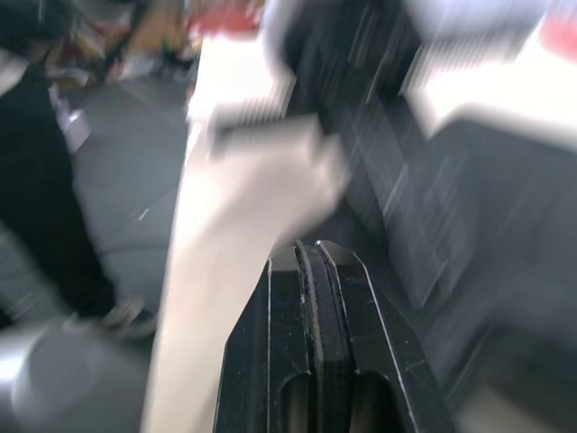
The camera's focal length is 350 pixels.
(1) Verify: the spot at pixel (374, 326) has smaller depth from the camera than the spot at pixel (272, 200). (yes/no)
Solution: yes
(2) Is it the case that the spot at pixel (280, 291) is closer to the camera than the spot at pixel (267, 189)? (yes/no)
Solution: yes
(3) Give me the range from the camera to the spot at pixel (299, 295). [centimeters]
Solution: 6.8 cm
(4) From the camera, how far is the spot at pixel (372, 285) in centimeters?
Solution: 7.0 cm
